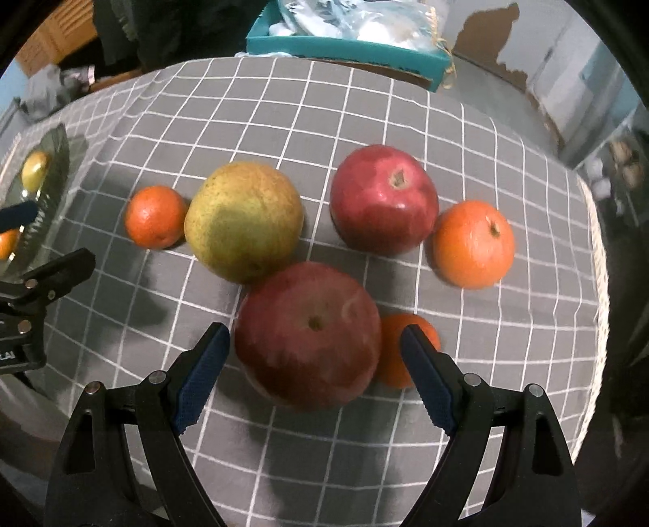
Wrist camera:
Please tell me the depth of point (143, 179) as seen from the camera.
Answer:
About 17.4 centimeters.
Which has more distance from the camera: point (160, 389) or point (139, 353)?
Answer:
I'd go with point (139, 353).
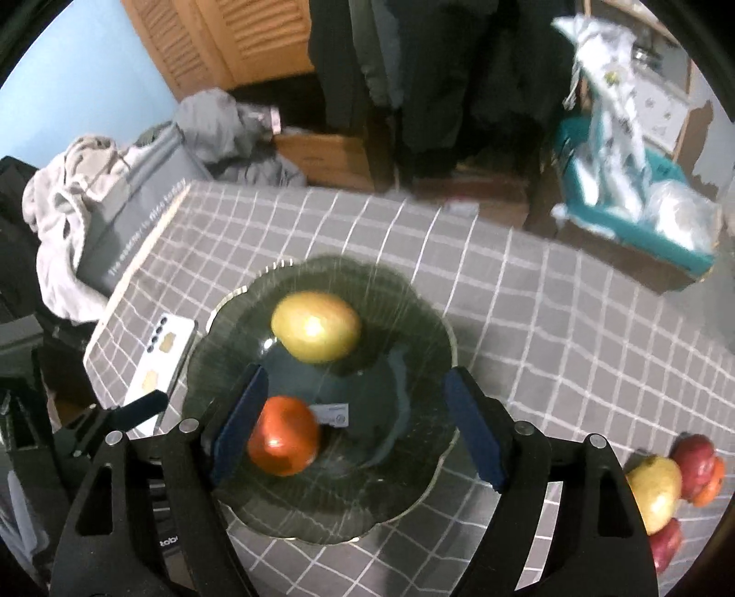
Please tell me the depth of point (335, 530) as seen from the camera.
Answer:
About 17.8 centimeters.
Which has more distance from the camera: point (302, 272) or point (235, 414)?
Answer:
I'd go with point (302, 272).
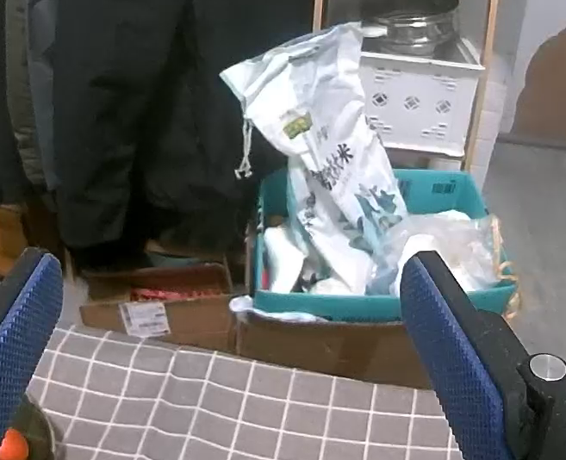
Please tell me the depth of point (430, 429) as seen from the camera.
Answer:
About 49.2 centimeters.
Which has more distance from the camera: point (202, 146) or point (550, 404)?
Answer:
I'd go with point (202, 146).
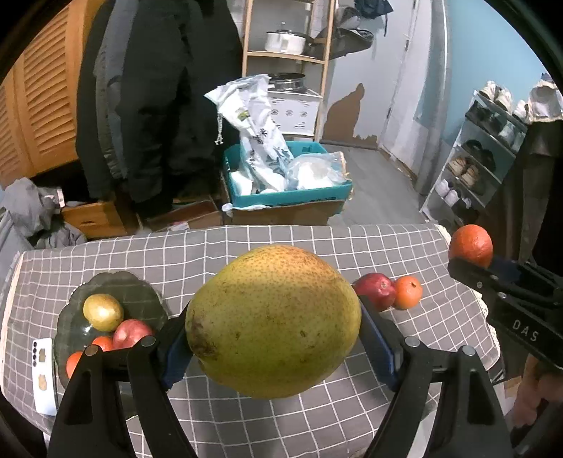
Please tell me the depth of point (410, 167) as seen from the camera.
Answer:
About 158.8 centimeters.
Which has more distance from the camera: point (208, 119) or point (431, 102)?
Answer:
I'd go with point (431, 102).
